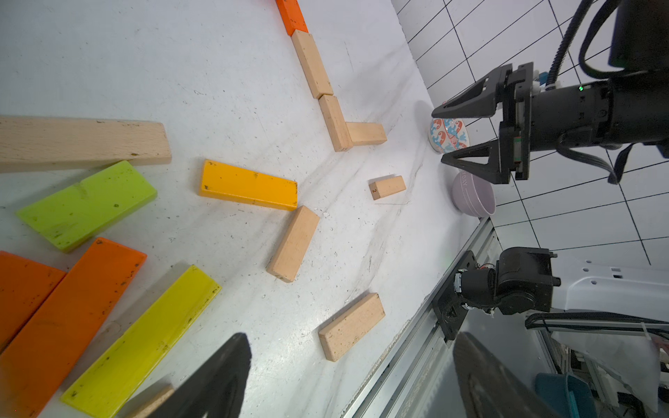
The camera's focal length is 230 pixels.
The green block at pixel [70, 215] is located 186 millimetres from the end effector's fingertips.
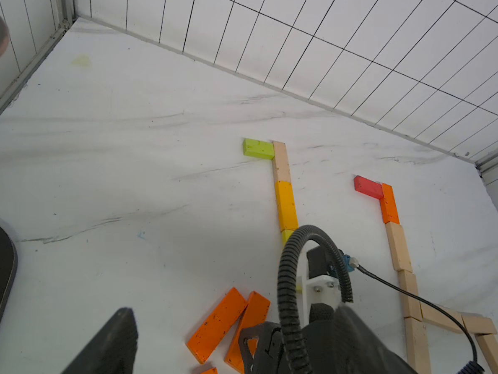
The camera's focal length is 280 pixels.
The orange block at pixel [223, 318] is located 308 millimetres from the end effector's fingertips.
